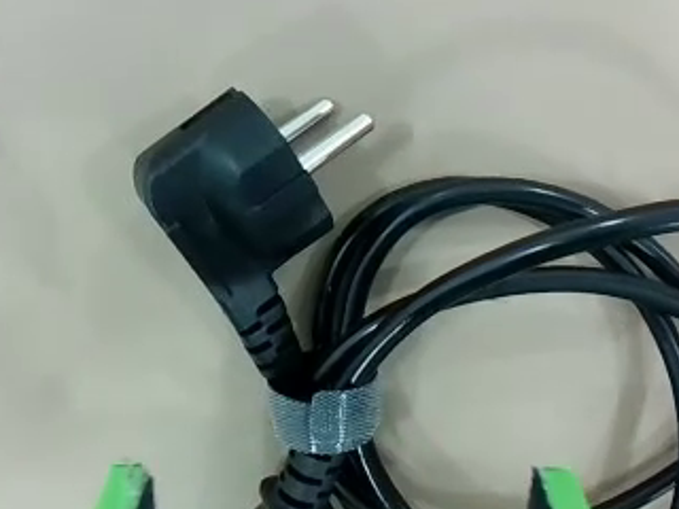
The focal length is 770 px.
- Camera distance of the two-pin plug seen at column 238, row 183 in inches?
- Around 5.8 inches.
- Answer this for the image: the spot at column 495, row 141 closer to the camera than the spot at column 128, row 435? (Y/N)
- Y.
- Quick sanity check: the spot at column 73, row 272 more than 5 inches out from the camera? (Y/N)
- Y.
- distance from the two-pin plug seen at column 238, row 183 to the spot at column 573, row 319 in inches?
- Around 3.5 inches.
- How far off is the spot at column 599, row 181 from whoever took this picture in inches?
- Around 6.8 inches.
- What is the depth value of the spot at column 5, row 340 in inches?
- Around 7.7 inches.
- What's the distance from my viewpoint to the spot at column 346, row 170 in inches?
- Around 6.9 inches.
